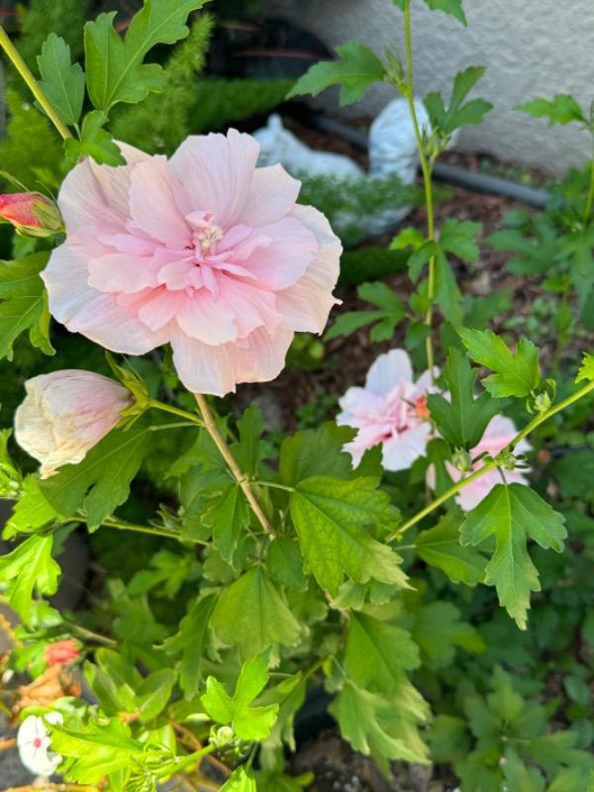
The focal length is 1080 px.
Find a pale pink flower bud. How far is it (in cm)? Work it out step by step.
Position in the image: (67, 416)
Opposite edges: (21, 446), (117, 383)
Size in the image = sqrt((117 - 21)^2 + (446 - 383)^2) = 115 px
True size ≈ 4.1 cm
Depth = focal length * true size / size in the image = 1080 * 4.1 / 115 = 38.5 cm
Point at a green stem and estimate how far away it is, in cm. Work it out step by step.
Position in the image: (232, 463)
Opposite edges: (195, 393), (271, 536)
Size in the image = sqrt((271 - 195)^2 + (536 - 393)^2) = 162 px
True size ≈ 6.5 cm
Depth = focal length * true size / size in the image = 1080 * 6.5 / 162 = 43.3 cm
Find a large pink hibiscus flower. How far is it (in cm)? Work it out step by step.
Position in the image: (194, 260)
Opposite edges: (66, 234), (331, 287)
Size in the image = sqrt((331 - 66)^2 + (287 - 234)^2) = 270 px
True size ≈ 8.9 cm
Depth = focal length * true size / size in the image = 1080 * 8.9 / 270 = 35.6 cm
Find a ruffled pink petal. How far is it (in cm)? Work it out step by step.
Position in the image: (315, 279)
Opposite edges: (304, 332), (323, 215)
Size in the image = sqrt((323 - 304)^2 + (332 - 215)^2) = 119 px
True size ≈ 4.0 cm
Depth = focal length * true size / size in the image = 1080 * 4.0 / 119 = 36.3 cm
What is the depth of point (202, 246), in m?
0.360
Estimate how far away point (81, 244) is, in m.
0.350
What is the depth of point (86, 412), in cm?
37.8
